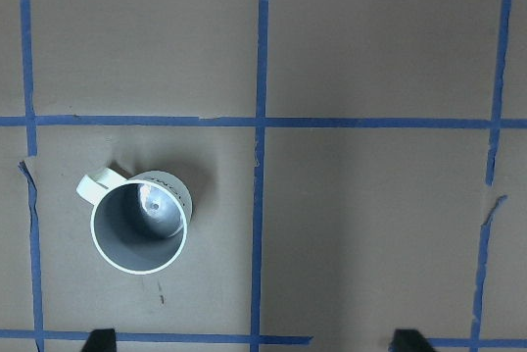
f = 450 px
I want to know the distance between the gripper fingertips and the cup. Use millimeters.
The gap is 342 mm.

Estimate the sideways and vertical offset of the handle at pixel 99,182 from the gripper's line of sight. Use millimeters.
That's 129 mm to the left and 19 mm up.

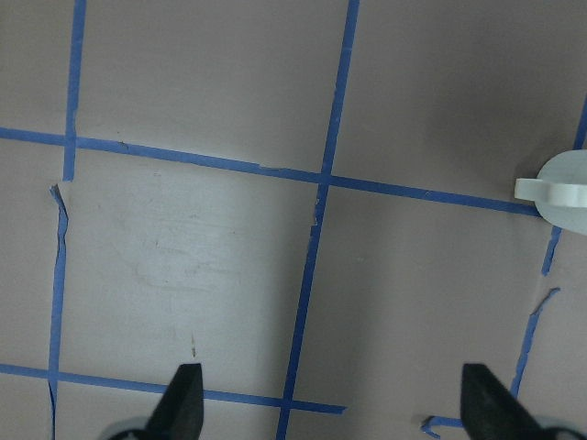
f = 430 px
I want to know the distance between the gripper fingertips and the handle. Use millimeters.
The gap is 299 mm.

